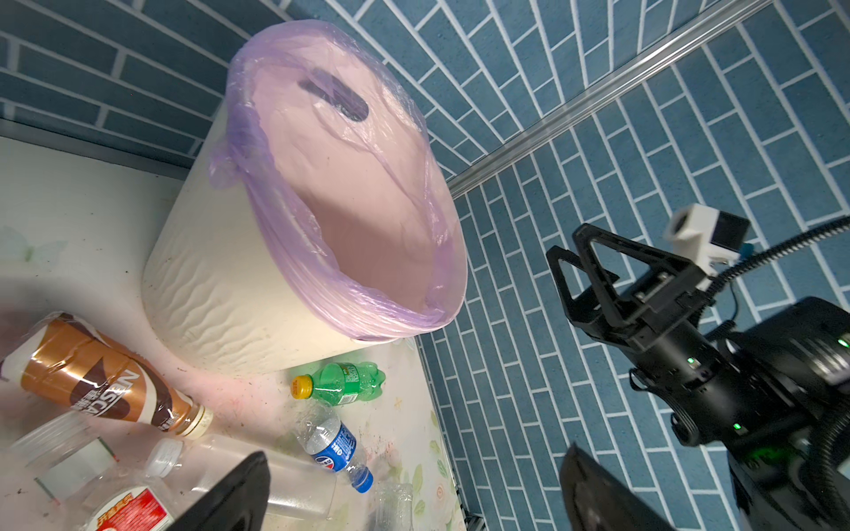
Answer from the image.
Operator: If the green bottle located at (341,384) slides right in the image, does the sideways gap between it and the white cap located at (166,452) get smaller?
Robot: no
Operator: With zero at the image's left edge, would a horizontal ruler reading at the white cap located at (166,452) exceed one at the green bottle located at (341,384)?
Robot: no
Operator: Imagine walking toward the camera from a point far beyond both objects along its line of sight. Which would you reach first, the white cap located at (166,452) or the green bottle located at (341,384)?
Robot: the green bottle
